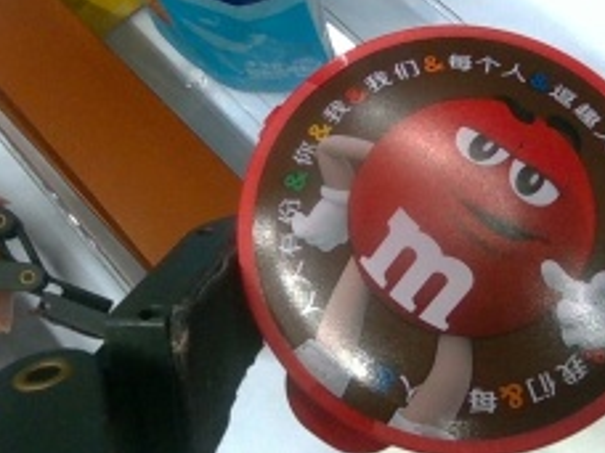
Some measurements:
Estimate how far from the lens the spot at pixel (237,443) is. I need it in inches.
10.2
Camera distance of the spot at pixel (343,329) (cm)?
8.1
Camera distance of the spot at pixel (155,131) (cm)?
23.7
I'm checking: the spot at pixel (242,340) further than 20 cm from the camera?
nope
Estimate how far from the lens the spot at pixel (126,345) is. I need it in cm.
7.0
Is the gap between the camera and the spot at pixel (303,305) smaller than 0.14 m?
yep
